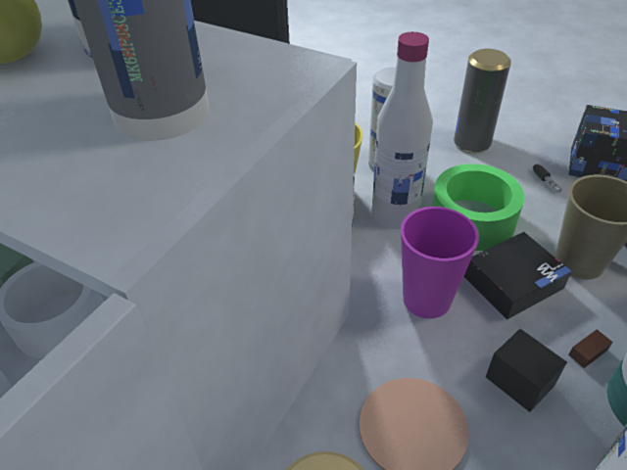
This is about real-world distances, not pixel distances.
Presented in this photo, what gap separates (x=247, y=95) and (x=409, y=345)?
1.051 feet

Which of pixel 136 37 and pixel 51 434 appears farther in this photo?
pixel 136 37

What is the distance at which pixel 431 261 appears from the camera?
523 mm

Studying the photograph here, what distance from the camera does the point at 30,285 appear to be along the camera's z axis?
59.1 centimetres

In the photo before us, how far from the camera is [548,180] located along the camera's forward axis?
74.0cm

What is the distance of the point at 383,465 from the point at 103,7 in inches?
16.02

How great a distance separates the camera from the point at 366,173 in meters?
0.77

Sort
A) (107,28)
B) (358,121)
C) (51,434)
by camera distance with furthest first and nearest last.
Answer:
(358,121)
(107,28)
(51,434)

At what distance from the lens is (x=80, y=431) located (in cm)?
25.1

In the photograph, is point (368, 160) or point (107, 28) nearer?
point (107, 28)

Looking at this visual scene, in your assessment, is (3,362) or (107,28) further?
(3,362)

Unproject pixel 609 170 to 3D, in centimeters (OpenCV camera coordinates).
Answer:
(38.3, -8.3, 73.2)

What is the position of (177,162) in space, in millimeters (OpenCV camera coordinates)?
(-78, -42, 324)

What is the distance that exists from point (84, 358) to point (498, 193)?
1.881 feet

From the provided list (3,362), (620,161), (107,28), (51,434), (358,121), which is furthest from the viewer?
(358,121)

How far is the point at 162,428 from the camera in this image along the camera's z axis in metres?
0.31

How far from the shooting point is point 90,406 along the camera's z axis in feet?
0.82

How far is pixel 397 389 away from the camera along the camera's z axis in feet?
1.76

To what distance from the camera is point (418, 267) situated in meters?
0.54

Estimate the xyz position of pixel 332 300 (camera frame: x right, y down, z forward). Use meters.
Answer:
(0.018, 0.062, 0.537)

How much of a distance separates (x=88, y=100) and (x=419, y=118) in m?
0.34

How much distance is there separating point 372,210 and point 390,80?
0.16m

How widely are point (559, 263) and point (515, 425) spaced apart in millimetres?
189
